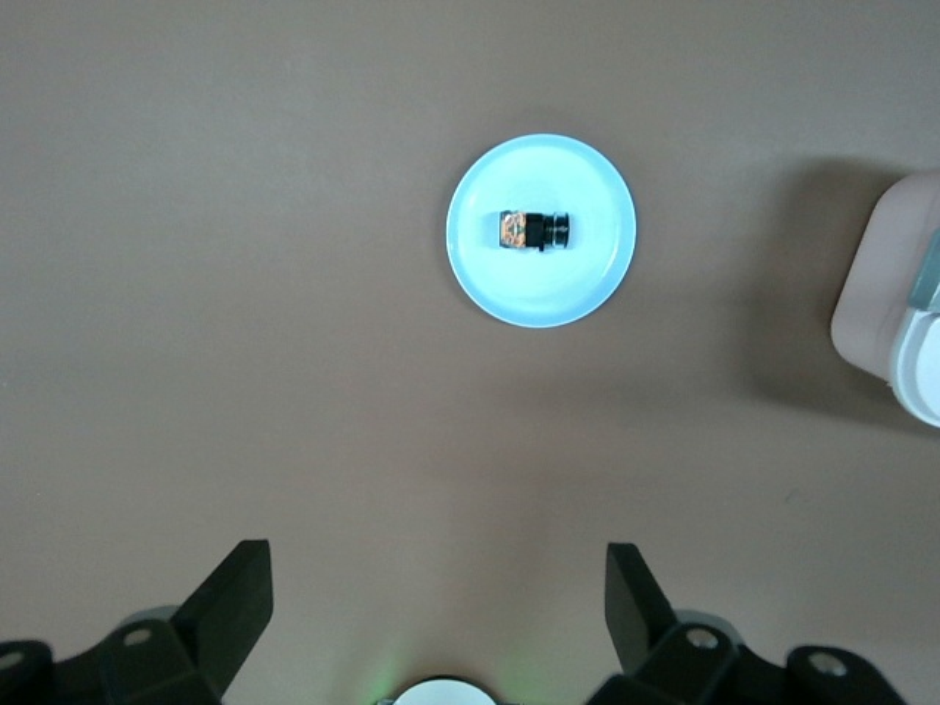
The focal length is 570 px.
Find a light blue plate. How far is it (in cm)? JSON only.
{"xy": [526, 287], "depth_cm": 58.2}
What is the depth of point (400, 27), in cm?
53.0
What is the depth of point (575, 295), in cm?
58.1
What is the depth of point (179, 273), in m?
0.587
